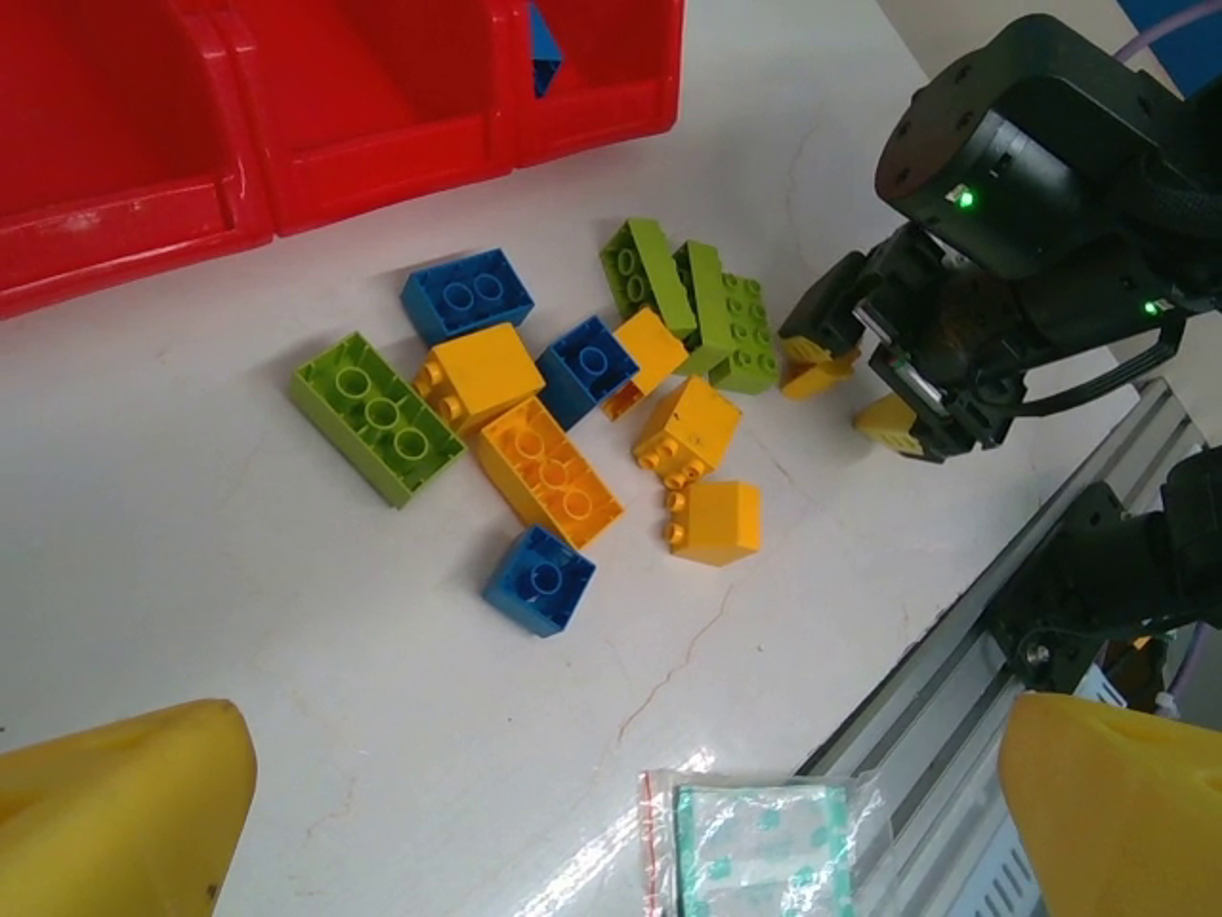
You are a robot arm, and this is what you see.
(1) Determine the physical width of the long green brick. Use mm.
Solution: 37
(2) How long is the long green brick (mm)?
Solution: 63
